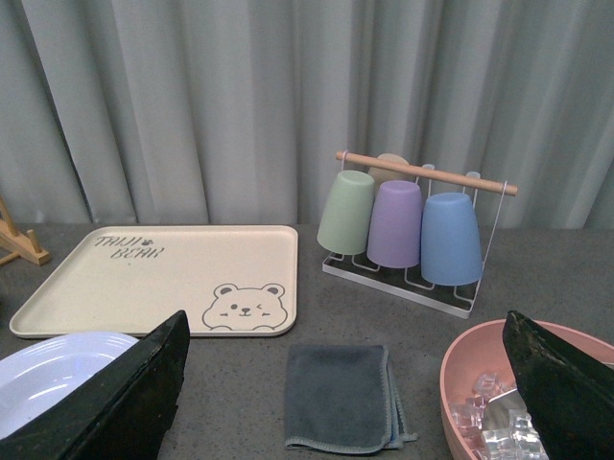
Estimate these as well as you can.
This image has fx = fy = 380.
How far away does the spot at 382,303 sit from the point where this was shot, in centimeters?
Around 54.9cm.
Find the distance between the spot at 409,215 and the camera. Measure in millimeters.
It's 499mm away.
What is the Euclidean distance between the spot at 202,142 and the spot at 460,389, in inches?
The distance is about 22.0in.
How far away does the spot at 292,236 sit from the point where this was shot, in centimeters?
The depth is 69.6cm.
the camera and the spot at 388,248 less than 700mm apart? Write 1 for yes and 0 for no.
1
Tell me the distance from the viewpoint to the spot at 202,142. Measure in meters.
Close to 0.684m.
